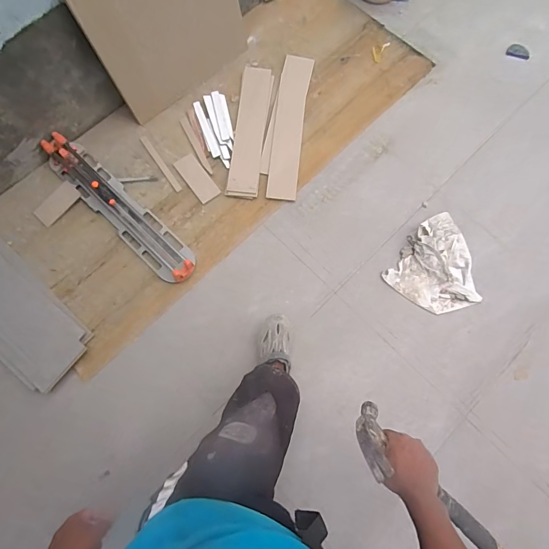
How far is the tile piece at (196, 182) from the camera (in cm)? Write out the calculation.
Edges: (181, 157), (213, 199)
Actual size ≈ 19.8 cm
Size in pixels = √((213 − 181)² + (199 − 157)²) = 53 px
Focal length ≈ 370 px
Depth = focal length × actual size / size in pixels = 370 × 19.8 / 53 = 138.2 cm
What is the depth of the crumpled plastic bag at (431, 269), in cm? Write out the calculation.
Edges: (425, 220), (459, 309)
Actual size ≈ 33.9 cm
Size in pixels = √((459 − 425)² + (309 − 220)²) = 95 px
Depth = focal length × actual size / size in pixels = 370 × 33.9 / 95 = 132.0 cm
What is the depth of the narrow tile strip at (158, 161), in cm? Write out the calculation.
Edges: (141, 136), (180, 191)
Actual size ≈ 25.8 cm
Size in pixels = √((180 − 141)² + (191 − 136)²) = 67 px
Depth = focal length × actual size / size in pixels = 370 × 25.8 / 67 = 142.5 cm
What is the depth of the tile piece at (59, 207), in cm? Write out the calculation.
Edges: (39, 221), (74, 186)
Actual size ≈ 18.0 cm
Size in pixels = √((74 − 39)² + (221 − 186)²) = 49 px
Depth = focal length × actual size / size in pixels = 370 × 18.0 / 49 = 135.9 cm
